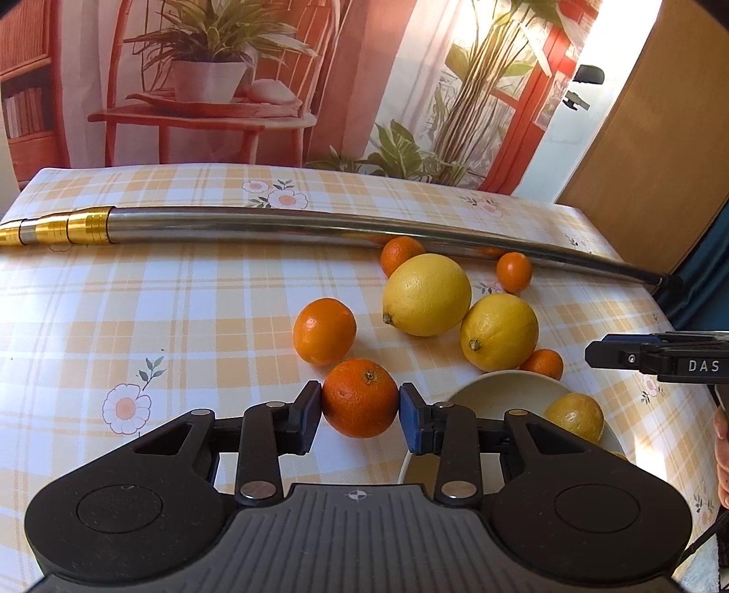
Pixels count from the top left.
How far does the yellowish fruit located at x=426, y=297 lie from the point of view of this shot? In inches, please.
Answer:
8.3 in
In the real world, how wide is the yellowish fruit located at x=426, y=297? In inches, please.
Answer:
2.2 in
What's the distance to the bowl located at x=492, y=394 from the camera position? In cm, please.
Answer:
20.1 cm
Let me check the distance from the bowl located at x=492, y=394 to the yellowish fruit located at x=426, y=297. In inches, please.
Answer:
3.0 in
